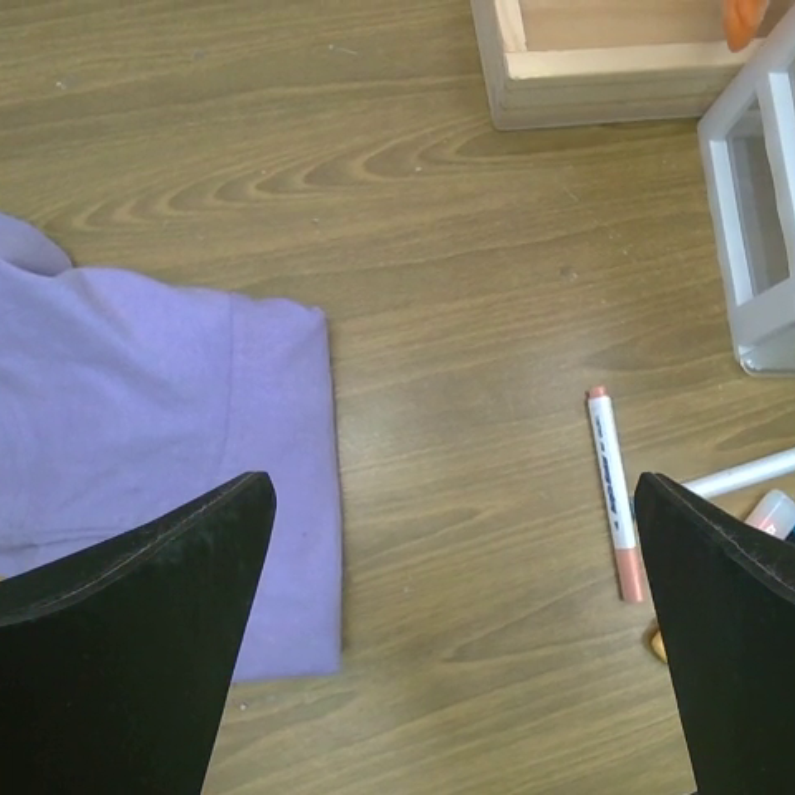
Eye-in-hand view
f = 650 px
how far left-right is the purple cloth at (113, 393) relative to the hand
left 0.171 m
From this vantage point, how far off is the pink-ended white pen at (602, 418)?
0.372 m
The purple cloth: still ahead of the fingertips after they advance 0.061 m in the direction they face? Return a boolean.
true
